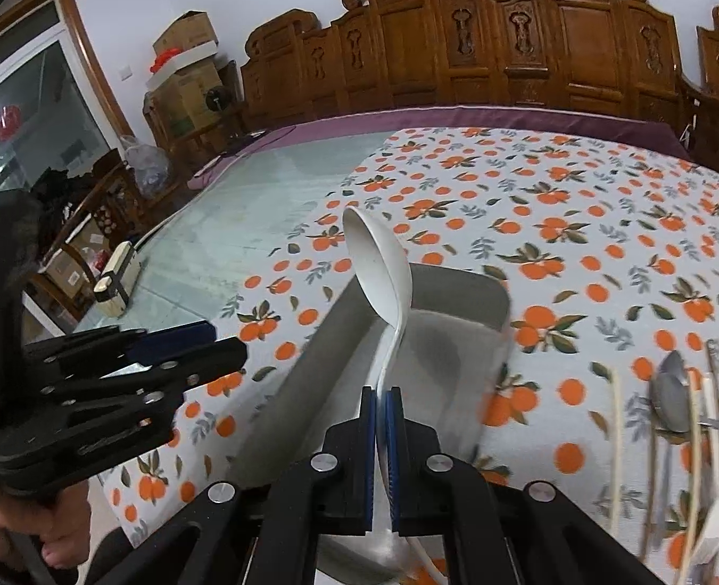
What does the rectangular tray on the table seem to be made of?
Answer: The tray seems to be made of metal.
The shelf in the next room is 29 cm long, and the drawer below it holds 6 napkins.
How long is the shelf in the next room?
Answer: The shelf in the next room is 29 cm long.
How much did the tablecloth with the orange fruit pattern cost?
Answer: Can't tell from the photo
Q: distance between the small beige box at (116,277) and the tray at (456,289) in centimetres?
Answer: 58.8
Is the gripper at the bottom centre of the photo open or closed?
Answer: Closed on a spoon's handle
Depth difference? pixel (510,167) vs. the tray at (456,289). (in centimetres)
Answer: 18.0
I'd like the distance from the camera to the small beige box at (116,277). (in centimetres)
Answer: 49.2
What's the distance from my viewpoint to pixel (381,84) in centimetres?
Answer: 119.0
